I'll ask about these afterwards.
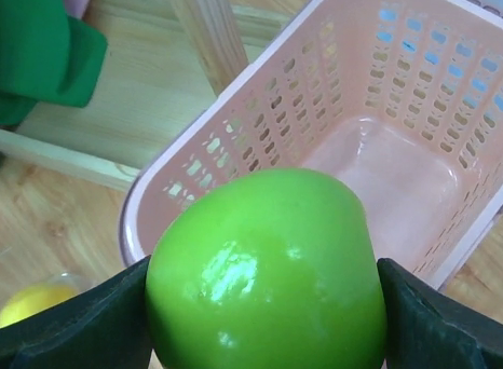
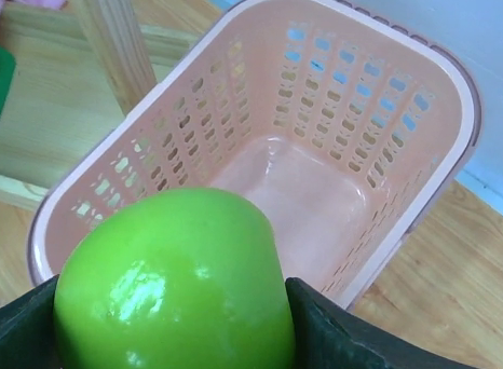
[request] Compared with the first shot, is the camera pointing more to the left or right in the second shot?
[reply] Right.
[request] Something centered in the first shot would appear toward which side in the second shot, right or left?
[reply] Left.
